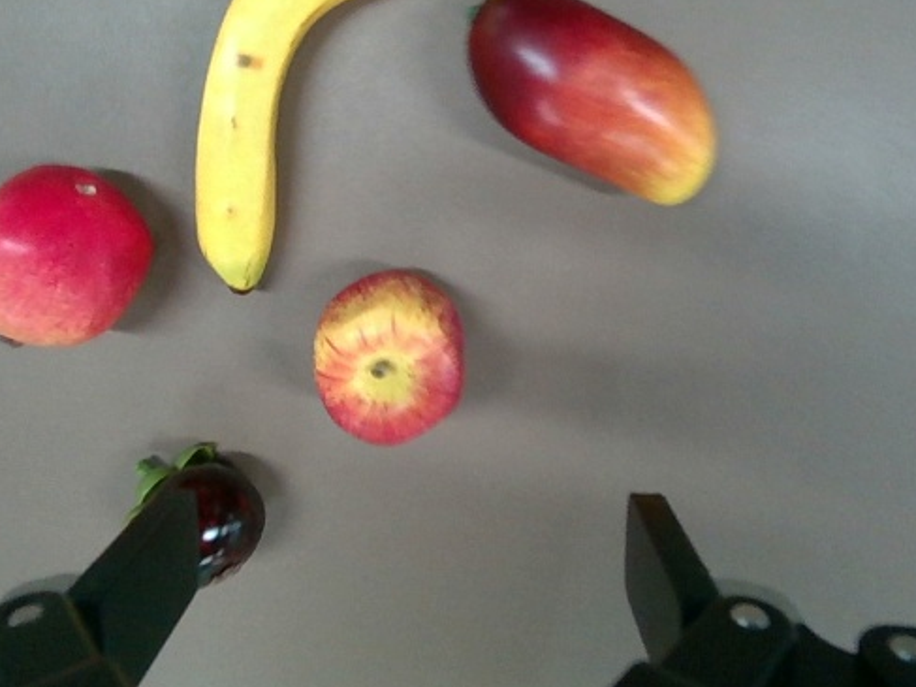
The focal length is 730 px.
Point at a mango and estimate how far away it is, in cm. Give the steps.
Location: (593, 91)
Opposite edges: (468, 30), (716, 154)
Span in the image = sqrt((716 - 468)**2 + (154 - 30)**2) = 277 px
Physical span ~ 11.8 cm
Depth = focal length * physical span / span in the image = 730 * 11.8 / 277 = 31.1 cm
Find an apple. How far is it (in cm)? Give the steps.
Location: (390, 354)
Opposite edges: (388, 271), (388, 445)
Span in the image = 445 - 271 = 174 px
Physical span ~ 7.6 cm
Depth = focal length * physical span / span in the image = 730 * 7.6 / 174 = 31.9 cm
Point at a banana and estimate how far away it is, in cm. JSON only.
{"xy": [273, 61], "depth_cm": 31.1}
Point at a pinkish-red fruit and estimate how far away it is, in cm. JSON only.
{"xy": [53, 255], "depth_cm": 29.6}
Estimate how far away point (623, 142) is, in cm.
30.0
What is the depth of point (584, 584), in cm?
39.3
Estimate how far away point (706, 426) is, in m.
0.376
